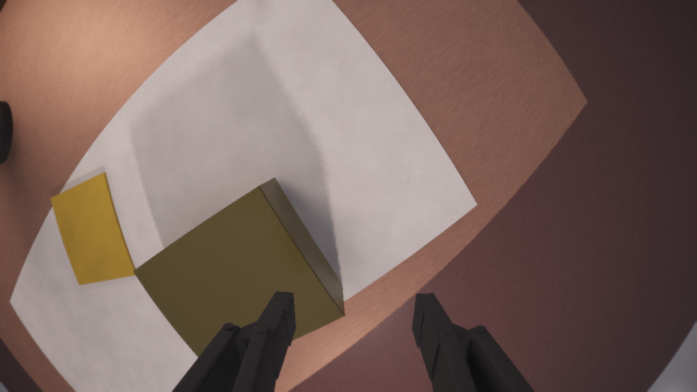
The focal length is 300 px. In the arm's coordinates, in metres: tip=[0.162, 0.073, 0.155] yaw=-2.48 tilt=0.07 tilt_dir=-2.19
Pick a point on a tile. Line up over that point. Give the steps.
Tile: pixel (93, 232)
Spot straight below the gripper: (346, 252)
Gap right in the image ≈ -0.265 m
Gap up in the image ≈ 0.010 m
Image right, in the arm's axes = (cos(yaw), sin(yaw)) = (cos(-2.48), sin(-2.48)) = (-0.789, -0.614)
Image up, in the arm's axes = (-sin(yaw), cos(yaw)) = (0.614, -0.789)
Move = gap right × image right + gap up × image up = -0.265 × (-0.789, -0.614) + 0.010 × (0.614, -0.789) = (0.215, 0.155) m
Target = tip + move = (0.162, 0.073) + (0.215, 0.155) = (0.377, 0.228) m
Length of the move = √(0.215² + 0.155²) = 0.265 m
Lined up already (within 0.02 m)? 0.265 ≥ 0.02, so no
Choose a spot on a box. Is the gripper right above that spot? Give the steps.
Box: pixel (243, 270)
Spot straight below the gripper: (346, 252)
Gap right in the image ≈ -0.073 m
Gap up in the image ≈ 0.006 m, after correcting for the viewing angle (in raw pixels, the point is below the landing spot)
Image right, in the arm's axes = (cos(yaw), sin(yaw)) = (cos(-2.48), sin(-2.48)) = (-0.789, -0.614)
Image up, in the arm's axes = (-sin(yaw), cos(yaw)) = (0.614, -0.789)
Move = gap right × image right + gap up × image up = -0.073 × (-0.789, -0.614) + 0.006 × (0.614, -0.789) = (0.061, 0.040) m
Target = tip + move = (0.162, 0.073) + (0.061, 0.040) = (0.223, 0.113) m
Length of the move = √(0.061² + 0.040²) = 0.073 m
Lined up (within 0.02 m)? 0.073 ≥ 0.02, so no
